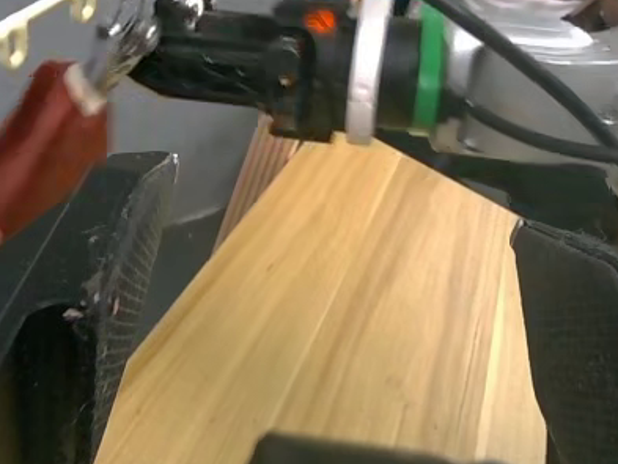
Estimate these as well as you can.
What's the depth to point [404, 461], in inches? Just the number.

2.0

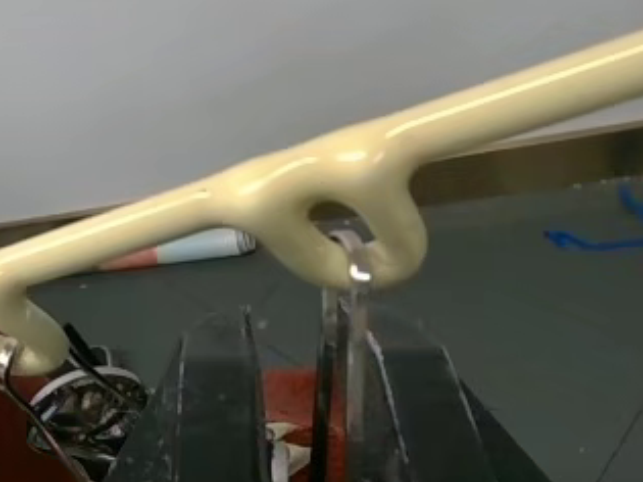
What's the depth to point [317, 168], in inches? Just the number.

3.1

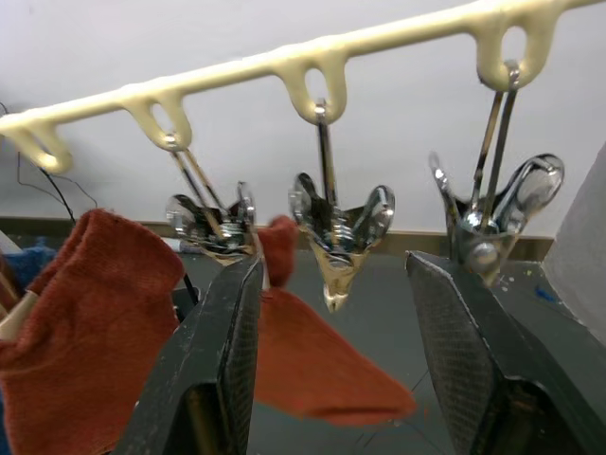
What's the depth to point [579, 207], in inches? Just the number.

35.1

